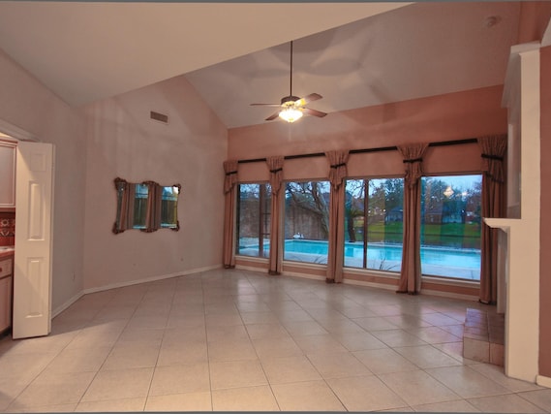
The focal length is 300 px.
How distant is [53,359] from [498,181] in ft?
20.8

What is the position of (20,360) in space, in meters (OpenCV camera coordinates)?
(-2.39, 1.44, 2.70)

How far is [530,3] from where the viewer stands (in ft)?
10.2

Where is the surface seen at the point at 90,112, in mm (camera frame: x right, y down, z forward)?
(-3078, -1560, 4833)

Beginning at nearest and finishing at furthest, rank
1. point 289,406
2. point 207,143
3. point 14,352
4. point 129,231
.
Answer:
1. point 289,406
2. point 14,352
3. point 129,231
4. point 207,143

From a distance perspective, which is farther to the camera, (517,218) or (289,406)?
(517,218)

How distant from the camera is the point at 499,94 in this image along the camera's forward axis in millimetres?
4980

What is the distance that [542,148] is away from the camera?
8.68 ft

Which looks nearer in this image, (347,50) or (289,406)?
(289,406)

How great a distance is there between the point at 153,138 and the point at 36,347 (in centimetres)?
407

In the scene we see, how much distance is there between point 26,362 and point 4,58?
285 centimetres

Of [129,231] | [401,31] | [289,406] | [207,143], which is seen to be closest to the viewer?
[289,406]

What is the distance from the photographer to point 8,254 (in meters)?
3.09

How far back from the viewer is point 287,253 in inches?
277

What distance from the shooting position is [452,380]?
2.60 meters

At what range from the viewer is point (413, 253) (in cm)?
542

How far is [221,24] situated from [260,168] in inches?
191

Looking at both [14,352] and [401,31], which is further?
[401,31]

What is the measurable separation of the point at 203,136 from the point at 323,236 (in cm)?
363

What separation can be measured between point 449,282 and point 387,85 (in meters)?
3.66

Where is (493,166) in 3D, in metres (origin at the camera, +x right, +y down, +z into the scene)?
(3.48, -0.65, 4.93)

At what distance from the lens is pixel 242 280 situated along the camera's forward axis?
6195mm

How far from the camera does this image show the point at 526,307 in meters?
2.66
